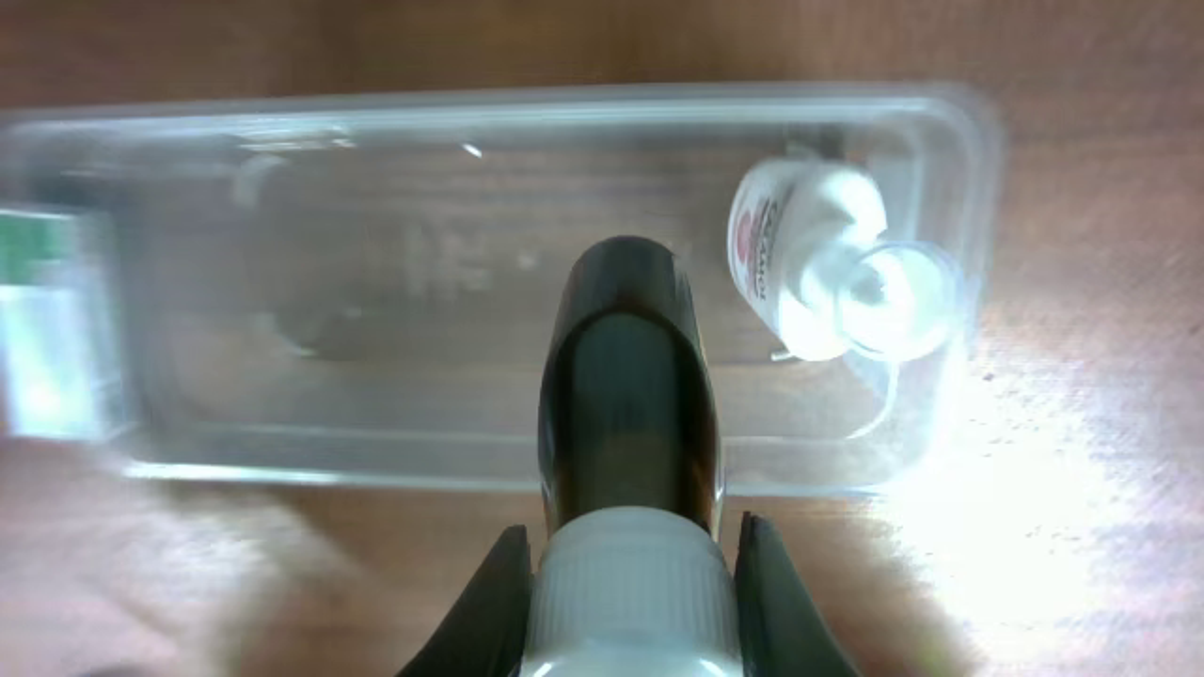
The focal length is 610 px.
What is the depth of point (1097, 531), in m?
0.316
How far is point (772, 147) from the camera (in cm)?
27.0
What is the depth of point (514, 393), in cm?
31.7
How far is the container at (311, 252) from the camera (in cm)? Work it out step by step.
True size ≈ 20.2 cm
Edge pixels: (500, 93), (500, 488)
Size in the image = 488 - 93 = 395 px
Distance from the camera = focal length * true size / size in the image = 610 * 20.2 / 395 = 31.2 cm
